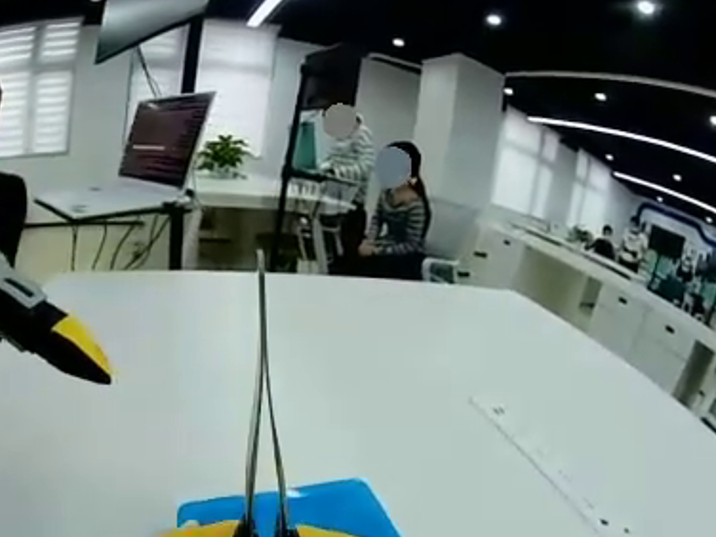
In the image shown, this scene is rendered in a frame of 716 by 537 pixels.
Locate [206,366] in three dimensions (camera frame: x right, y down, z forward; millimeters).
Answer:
(-166, 106, 409)

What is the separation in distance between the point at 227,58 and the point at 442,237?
123.38 inches

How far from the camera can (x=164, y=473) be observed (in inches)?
9.75

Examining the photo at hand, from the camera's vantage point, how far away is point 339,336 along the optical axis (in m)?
0.566

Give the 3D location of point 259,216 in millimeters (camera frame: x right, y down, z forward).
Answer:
(-674, -379, 2760)

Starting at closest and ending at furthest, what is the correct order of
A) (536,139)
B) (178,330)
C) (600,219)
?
(178,330) < (536,139) < (600,219)

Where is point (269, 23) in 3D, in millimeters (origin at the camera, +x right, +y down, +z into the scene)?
(-815, -2850, 3921)

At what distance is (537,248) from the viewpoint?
2920mm

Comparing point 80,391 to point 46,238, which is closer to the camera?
point 80,391

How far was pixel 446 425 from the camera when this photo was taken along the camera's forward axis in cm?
40.7

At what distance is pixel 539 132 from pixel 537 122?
0.454 ft

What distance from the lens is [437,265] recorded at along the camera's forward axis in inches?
87.74

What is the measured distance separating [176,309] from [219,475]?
1.079 feet

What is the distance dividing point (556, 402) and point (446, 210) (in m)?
2.045

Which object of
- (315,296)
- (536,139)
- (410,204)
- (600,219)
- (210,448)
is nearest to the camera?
(210,448)

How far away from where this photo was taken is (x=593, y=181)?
5.740m

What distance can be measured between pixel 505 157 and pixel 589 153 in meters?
1.995

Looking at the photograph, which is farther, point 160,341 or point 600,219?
point 600,219

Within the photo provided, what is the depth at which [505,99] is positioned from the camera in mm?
4866

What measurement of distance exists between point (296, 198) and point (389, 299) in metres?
1.521

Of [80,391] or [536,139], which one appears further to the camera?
[536,139]

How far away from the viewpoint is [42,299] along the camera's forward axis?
0.188 metres

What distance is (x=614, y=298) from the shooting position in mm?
2171
